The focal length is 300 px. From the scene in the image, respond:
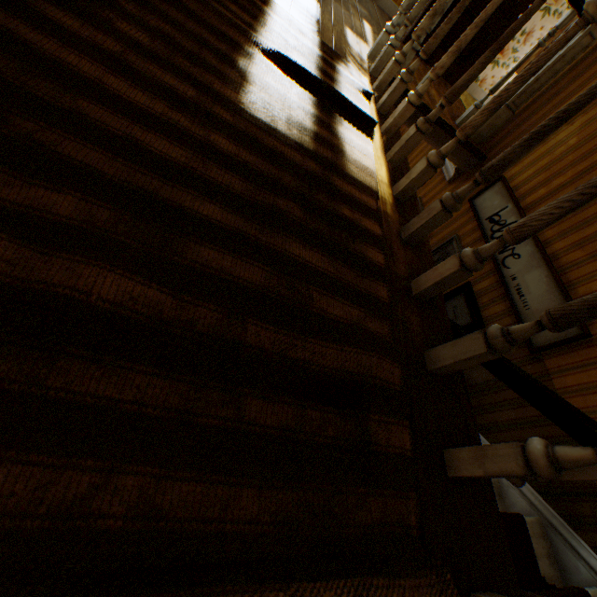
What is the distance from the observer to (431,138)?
3518 millimetres

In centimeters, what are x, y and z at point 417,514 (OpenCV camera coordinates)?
(31, 56, 78)

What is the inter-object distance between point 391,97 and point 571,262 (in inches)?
79.9

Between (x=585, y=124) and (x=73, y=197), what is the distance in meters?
4.08

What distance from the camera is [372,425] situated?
82 cm

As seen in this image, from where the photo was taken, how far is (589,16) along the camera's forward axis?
1046 millimetres

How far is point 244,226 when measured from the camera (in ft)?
3.03

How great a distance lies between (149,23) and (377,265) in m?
1.32

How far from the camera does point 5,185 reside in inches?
25.0

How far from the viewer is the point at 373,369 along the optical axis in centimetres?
88

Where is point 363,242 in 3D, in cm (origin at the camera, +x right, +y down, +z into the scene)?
(27, -23, 125)

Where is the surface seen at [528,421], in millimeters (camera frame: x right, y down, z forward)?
(1863, 994, 2418)

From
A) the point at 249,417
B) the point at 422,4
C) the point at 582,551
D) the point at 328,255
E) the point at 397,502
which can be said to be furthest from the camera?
the point at 422,4

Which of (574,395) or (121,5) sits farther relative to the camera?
(574,395)

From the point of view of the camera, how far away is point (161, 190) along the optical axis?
0.83 m

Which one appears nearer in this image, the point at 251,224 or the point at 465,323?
the point at 251,224

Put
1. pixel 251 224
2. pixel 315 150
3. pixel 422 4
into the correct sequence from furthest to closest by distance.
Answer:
pixel 422 4, pixel 315 150, pixel 251 224

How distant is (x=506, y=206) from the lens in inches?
125

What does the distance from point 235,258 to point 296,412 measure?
441 millimetres

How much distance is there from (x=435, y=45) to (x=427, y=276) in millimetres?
1705

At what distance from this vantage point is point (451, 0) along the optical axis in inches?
107

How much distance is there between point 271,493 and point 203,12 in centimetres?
200

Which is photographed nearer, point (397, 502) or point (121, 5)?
point (397, 502)
